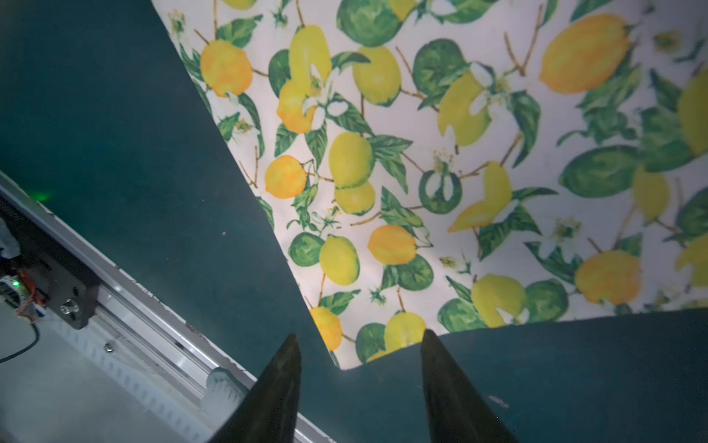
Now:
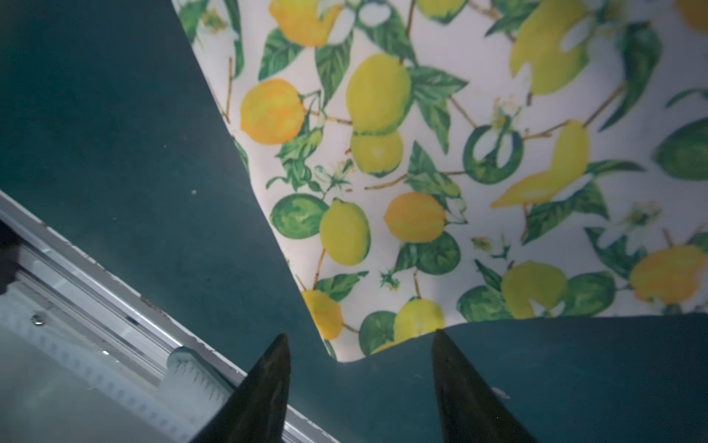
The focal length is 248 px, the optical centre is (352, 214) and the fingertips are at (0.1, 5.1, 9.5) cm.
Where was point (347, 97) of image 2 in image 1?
[329, 163]
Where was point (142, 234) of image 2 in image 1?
[188, 270]
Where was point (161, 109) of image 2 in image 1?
[199, 174]
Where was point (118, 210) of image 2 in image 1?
[171, 252]
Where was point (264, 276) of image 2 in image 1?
[280, 299]
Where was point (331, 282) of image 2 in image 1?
[331, 299]
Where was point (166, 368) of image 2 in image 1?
[206, 388]
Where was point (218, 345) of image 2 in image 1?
[247, 364]
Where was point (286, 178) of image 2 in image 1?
[298, 220]
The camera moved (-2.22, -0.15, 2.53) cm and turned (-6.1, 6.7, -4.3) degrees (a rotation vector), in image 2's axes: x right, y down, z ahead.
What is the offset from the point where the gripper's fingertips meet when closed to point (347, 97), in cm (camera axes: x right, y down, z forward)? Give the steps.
Same point in image 1: (329, 163)
Lens distortion: small
With the camera's turn undone = (329, 163) rotated by (6.1, -6.7, 4.3) degrees = (303, 131)
Parallax in x = 303 − 347 = -44 px
Pixels from centre = 303 − 352 = -49 px
Depth = (focal length × move right − pixels from centre × move ahead) / parallax = (248 × (-2.22) − (-49) × 2.53) / (-44) = (-550.56 − (-123.97)) / (-44) = -426.59 / (-44) = 9.7 cm
Right of the camera ≈ -0.2 cm
Down from the camera ≈ -4.2 cm
Offset = (right, down, depth) − fingertips = (-0.2, -4.2, 9.7) − (0.1, 5.1, 9.5) = (-0.3, -9.3, 0.2) cm
Is that point where the fingertips would close? no
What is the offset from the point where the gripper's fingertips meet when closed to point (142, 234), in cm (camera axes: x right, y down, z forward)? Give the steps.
Same point in image 1: (188, 270)
Lens distortion: small
With the camera's turn undone = (188, 270) rotated by (6.1, -6.7, 4.3) degrees = (143, 232)
Parallax in y = 232 − 234 = -2 px, too small to triangulate
Estimated depth ≈ 14.9 cm
Right of the camera = (x − centre x) × depth / focal length = (142 − 352) × 14.9 / 248 = -12.6 cm
Down from the camera = (y − centre y) × depth / focal length = (234 − 214) × 14.9 / 248 = 1.2 cm
Offset = (right, down, depth) − fingertips = (-12.6, 1.2, 14.9) − (0.1, 5.1, 9.5) = (-12.7, -3.9, 5.4) cm
Is that point where the fingertips would close? no
